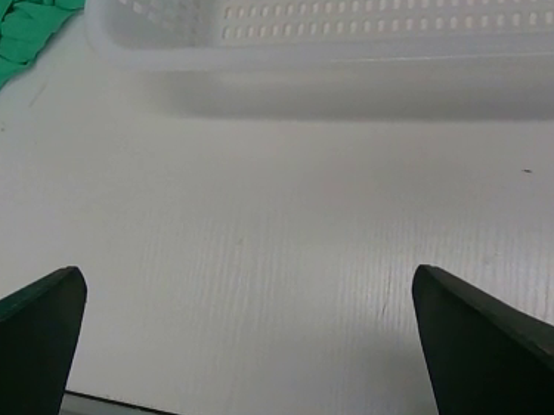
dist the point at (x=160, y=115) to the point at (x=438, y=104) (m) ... 0.204
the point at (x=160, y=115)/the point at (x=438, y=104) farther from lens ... point at (x=160, y=115)
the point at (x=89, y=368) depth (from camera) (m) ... 0.419
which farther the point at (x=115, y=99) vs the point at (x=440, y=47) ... point at (x=115, y=99)
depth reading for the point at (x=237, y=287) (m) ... 0.397
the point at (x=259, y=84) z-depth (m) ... 0.420
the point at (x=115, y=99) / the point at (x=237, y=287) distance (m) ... 0.183
